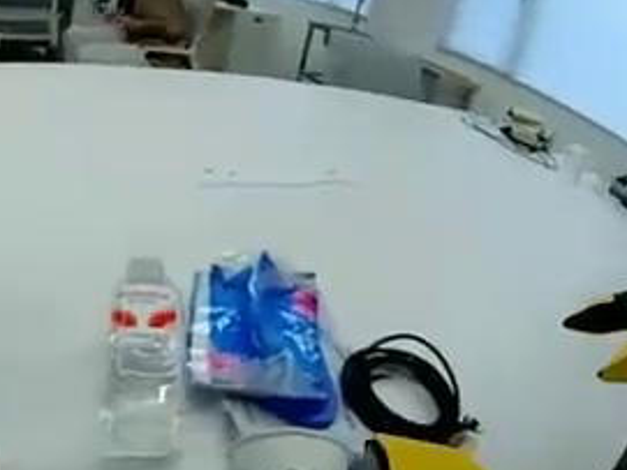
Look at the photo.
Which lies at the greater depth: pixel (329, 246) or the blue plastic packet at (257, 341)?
pixel (329, 246)
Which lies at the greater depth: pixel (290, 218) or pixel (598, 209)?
pixel (598, 209)
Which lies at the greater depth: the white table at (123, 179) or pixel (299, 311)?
the white table at (123, 179)
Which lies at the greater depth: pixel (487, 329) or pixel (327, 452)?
pixel (487, 329)
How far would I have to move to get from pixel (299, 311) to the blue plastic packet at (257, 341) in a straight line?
approx. 8.4 centimeters
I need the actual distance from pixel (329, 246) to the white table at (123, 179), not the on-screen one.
approx. 26.2 centimeters
